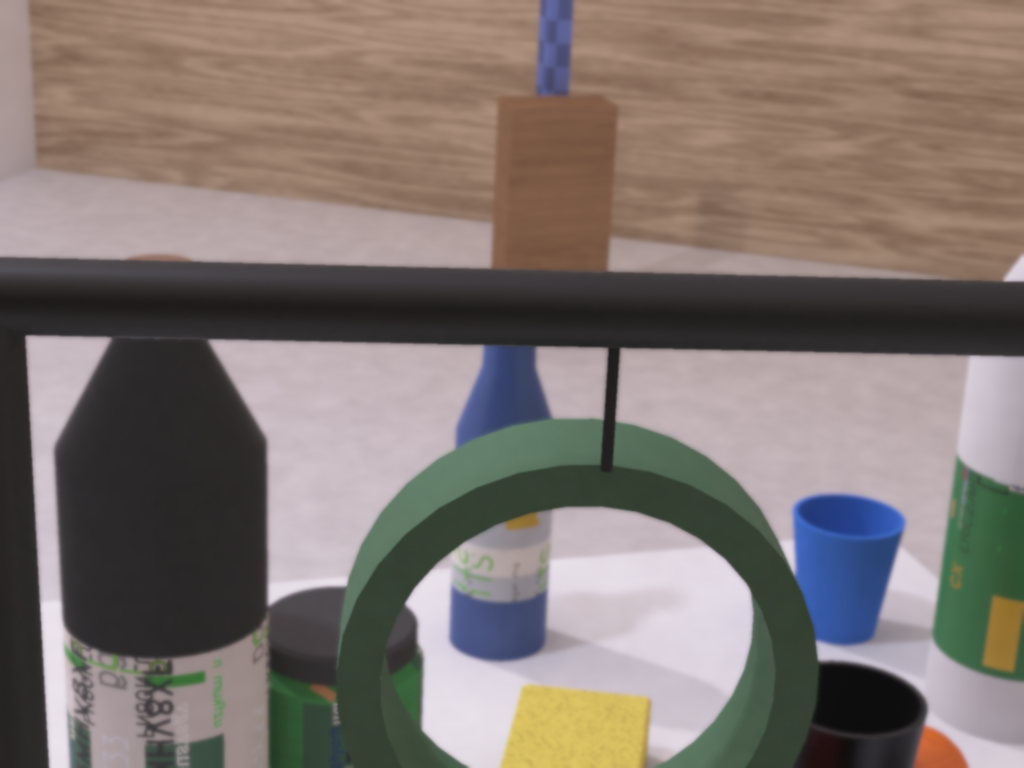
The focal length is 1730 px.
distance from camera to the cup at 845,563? Close to 104.9 centimeters.
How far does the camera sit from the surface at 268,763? It's 77.7 centimeters away.
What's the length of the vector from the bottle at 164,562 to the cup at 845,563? My estimate is 49.3 centimeters.
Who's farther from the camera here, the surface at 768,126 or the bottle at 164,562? It would be the surface at 768,126.
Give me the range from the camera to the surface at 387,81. Around 452.8 centimeters.
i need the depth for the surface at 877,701 82.2 centimeters, roughly.
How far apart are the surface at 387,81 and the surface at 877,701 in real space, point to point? Approximately 385.6 centimeters.
